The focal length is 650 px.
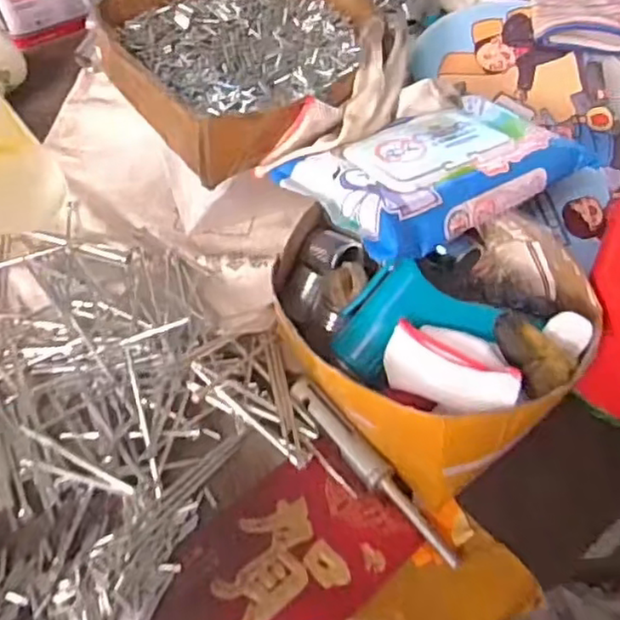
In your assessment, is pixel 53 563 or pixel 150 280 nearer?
pixel 53 563

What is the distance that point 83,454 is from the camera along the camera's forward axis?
42.5 cm

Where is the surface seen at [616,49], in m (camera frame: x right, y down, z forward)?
(0.231, -0.196, 0.450)

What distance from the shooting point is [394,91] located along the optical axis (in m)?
0.413

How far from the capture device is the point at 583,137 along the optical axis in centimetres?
45.3

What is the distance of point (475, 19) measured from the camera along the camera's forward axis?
1.515ft

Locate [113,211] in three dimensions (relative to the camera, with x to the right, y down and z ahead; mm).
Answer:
(-158, -84, 533)

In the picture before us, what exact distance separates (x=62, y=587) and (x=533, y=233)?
0.324m

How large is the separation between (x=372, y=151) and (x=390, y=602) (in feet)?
0.807

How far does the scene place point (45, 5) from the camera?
626 millimetres

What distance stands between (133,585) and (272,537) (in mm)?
76

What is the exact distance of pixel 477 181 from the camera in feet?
1.192

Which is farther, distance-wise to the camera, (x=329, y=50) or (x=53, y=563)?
(x=329, y=50)

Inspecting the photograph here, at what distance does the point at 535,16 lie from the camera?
0.454m

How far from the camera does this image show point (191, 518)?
15.99 inches

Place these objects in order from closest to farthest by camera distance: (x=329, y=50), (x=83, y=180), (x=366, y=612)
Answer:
(x=366, y=612) → (x=329, y=50) → (x=83, y=180)

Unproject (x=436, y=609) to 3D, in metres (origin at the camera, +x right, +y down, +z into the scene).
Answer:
(0.068, 0.152, 0.374)

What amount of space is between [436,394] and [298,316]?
0.349ft

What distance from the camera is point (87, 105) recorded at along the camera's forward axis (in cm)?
59.7

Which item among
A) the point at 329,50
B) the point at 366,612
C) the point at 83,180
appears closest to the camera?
the point at 366,612

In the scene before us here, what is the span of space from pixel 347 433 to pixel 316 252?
0.360 feet

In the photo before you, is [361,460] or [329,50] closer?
[361,460]

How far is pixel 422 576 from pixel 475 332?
0.442ft
